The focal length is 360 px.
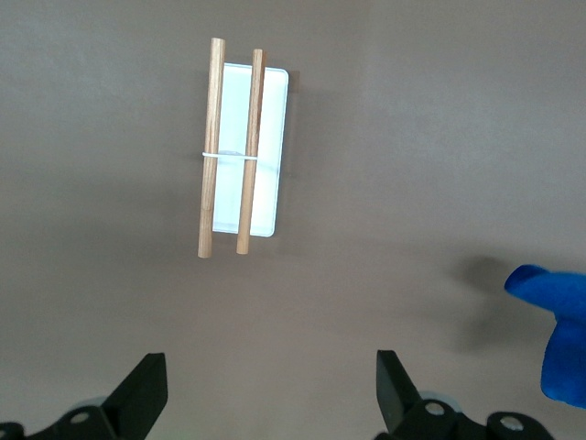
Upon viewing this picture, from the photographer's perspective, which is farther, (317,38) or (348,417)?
(348,417)

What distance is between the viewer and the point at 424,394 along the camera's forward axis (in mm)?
584

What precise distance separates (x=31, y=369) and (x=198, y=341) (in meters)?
0.289

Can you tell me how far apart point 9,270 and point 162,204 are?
0.272 metres

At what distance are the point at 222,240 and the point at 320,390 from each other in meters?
0.300

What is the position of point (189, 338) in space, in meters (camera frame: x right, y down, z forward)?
(-0.174, 0.187, 0.577)

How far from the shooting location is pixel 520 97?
499mm

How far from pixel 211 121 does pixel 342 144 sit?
20.8 centimetres

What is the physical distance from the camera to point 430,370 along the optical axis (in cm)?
58.3

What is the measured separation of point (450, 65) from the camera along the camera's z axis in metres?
0.492

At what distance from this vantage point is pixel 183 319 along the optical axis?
0.570 metres

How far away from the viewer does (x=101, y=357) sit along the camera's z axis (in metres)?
0.584

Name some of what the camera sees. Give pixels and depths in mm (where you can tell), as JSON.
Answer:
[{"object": "rack", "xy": [243, 148]}, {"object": "towel", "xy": [558, 339], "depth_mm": 396}]

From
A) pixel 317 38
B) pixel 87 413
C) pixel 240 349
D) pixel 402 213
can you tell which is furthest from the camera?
pixel 240 349

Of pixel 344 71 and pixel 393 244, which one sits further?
pixel 393 244

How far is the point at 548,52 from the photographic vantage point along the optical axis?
48.7cm

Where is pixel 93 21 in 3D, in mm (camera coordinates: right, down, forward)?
(-279, -279, 486)

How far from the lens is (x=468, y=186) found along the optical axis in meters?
0.524
